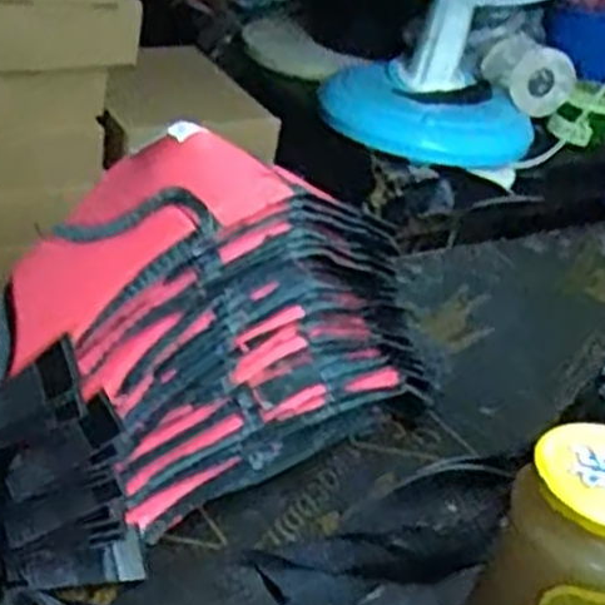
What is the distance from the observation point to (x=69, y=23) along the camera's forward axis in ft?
3.466

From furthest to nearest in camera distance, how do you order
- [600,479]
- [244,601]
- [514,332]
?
[514,332] → [244,601] → [600,479]

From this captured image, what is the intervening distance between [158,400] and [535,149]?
959mm

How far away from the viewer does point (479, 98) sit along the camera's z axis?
1328mm

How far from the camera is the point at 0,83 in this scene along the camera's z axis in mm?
1036

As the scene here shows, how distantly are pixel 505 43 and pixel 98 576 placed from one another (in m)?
1.100

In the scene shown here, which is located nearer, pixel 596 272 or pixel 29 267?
pixel 29 267

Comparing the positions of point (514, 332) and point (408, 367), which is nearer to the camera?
point (408, 367)

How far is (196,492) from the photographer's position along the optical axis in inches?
21.55

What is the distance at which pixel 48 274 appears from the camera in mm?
487

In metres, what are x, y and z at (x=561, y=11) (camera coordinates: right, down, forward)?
(0.347, -0.392, 1.395)

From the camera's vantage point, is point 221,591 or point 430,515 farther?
point 430,515

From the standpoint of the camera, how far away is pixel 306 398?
560mm

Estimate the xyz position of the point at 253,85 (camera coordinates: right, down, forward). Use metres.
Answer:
(-0.078, -0.329, 1.486)

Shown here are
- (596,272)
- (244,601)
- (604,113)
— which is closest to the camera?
(244,601)

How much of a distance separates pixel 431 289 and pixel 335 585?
0.346 meters

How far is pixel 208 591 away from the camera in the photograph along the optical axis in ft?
1.688

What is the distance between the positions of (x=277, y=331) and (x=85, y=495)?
14.5cm

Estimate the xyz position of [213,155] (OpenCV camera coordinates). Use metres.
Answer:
(-0.047, -0.076, 0.503)

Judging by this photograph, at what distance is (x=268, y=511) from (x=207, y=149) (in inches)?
8.70

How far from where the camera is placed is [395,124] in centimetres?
127.7

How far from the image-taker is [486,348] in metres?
0.769

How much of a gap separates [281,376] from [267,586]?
119 millimetres
